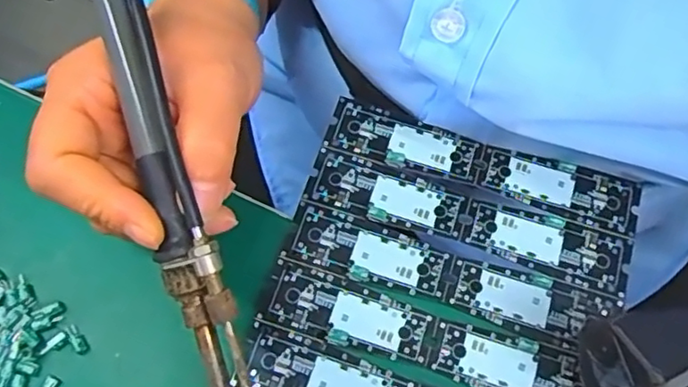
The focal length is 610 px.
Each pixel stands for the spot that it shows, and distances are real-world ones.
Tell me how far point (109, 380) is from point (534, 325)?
0.599 ft

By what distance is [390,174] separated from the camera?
287mm

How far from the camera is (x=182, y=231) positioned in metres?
0.220

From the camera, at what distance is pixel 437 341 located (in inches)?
10.23

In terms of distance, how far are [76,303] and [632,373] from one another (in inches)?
8.81

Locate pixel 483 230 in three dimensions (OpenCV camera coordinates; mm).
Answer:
(64, 17, 278)

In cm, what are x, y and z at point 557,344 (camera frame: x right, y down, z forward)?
(9.1, 6.4, 26.0)

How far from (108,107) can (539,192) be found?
19.2cm

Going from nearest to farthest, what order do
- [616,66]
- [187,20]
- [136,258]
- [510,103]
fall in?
1. [616,66]
2. [510,103]
3. [187,20]
4. [136,258]

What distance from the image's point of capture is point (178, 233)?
219 millimetres

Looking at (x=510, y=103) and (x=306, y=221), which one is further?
(x=306, y=221)

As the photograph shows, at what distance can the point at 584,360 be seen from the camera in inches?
8.70

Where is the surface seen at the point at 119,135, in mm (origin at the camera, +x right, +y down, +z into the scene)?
(-86, -22, 233)

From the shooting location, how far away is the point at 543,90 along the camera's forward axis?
0.194m

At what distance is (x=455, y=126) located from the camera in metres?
0.285

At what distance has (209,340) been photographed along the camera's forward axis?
0.738ft

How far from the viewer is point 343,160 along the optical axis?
0.953 ft

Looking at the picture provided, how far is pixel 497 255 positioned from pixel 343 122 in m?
0.096

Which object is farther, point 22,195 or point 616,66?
point 22,195

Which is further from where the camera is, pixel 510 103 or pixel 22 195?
pixel 22 195

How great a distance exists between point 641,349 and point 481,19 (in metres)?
0.123

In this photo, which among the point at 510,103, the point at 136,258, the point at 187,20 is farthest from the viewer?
the point at 136,258

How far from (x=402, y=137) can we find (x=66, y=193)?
0.153 m
